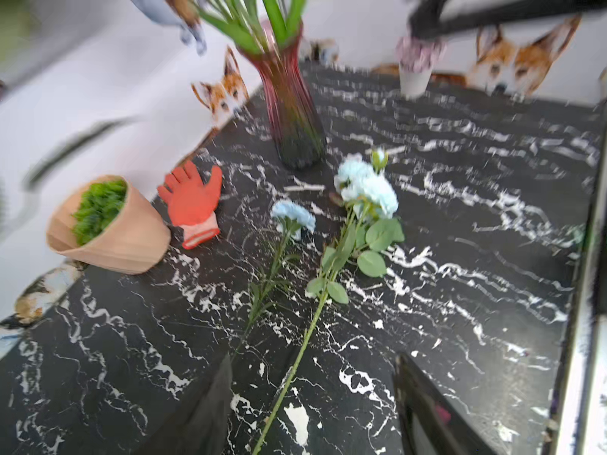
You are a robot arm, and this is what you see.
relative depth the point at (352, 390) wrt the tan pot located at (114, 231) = -6.7 centimetres
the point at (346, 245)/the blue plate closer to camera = Not visible
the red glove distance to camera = 49.8 centimetres
